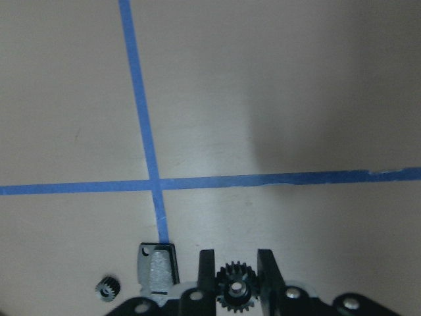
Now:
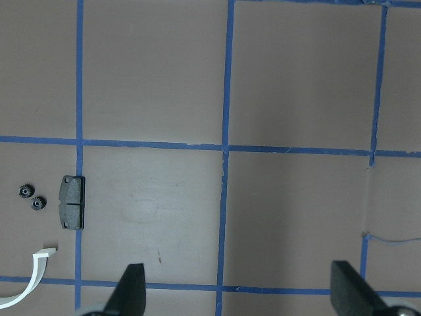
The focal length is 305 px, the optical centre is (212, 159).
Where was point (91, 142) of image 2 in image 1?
[175, 183]
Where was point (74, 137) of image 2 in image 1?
[145, 176]
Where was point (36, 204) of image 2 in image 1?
[105, 291]
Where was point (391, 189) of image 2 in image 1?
out of view
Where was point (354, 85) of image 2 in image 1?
out of view
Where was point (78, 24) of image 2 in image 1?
out of view
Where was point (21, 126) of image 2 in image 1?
[60, 168]
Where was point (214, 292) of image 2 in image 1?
out of view
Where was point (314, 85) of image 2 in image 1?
out of view
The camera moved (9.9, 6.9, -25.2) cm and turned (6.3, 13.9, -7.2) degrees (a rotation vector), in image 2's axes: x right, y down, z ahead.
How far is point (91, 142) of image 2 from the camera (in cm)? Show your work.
In image 1: (175, 183)
Lens distortion: small
With the camera's turn undone = (175, 183) rotated by (-6.3, -13.9, 7.2) degrees = (90, 210)
Disparity in y = 210 - 142 = 68 px
Pixels from centre = 210 - 159 = 51 px
Depth = (focal length * move down - pixels from centre * move ahead) / disparity = (305 * 6.9 - 51 * (-25.2)) / 68 = (2104.5 - (-1285.2)) / 68 = 3389.7 / 68 = 49.8 cm
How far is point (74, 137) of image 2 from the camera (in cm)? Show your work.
In image 1: (145, 176)
Lens distortion: small
With the camera's turn undone = (145, 176) rotated by (-6.3, -13.9, 7.2) degrees = (56, 199)
Disparity in y = 199 - 137 = 62 px
Pixels from centre = 199 - 159 = 40 px
Depth = (focal length * move down - pixels from centre * move ahead) / disparity = (305 * 6.9 - 40 * (-25.2)) / 62 = (2104.5 - (-1008)) / 62 = 3112.5 / 62 = 50.2 cm
